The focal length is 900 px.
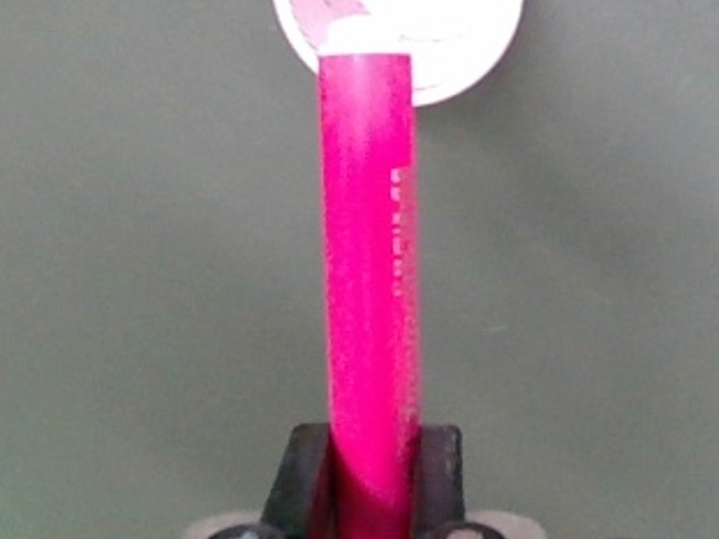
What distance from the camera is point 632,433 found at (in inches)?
18.95

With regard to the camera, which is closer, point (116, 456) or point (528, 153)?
point (528, 153)

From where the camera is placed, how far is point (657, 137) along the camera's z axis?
41.0 centimetres

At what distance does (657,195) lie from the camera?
1.385 ft

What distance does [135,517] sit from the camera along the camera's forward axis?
577mm

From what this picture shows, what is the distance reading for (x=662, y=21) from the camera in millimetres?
387

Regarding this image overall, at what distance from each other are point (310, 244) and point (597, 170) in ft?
0.498

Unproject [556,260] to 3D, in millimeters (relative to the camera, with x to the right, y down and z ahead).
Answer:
(99, -5, 448)

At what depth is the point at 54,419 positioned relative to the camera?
0.557 meters

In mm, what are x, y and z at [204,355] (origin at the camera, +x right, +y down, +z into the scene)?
(-85, 46, 515)

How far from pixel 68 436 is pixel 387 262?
1.523 ft

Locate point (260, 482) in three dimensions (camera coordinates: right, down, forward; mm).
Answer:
(-57, 123, 547)

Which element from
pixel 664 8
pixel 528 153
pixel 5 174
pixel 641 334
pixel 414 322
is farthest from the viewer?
pixel 5 174

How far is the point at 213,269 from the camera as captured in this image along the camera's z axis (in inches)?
19.29

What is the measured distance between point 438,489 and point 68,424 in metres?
0.458

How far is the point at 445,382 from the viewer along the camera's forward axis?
1.612 ft

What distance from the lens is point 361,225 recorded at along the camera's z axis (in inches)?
5.55

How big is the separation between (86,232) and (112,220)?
17 millimetres

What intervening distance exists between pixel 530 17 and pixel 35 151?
0.266 meters

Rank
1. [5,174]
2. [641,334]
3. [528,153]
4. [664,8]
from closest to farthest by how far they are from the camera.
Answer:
[664,8]
[528,153]
[641,334]
[5,174]

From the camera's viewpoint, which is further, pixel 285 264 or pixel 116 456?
pixel 116 456

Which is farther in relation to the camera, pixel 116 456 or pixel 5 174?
pixel 116 456

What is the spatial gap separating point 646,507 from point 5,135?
400mm
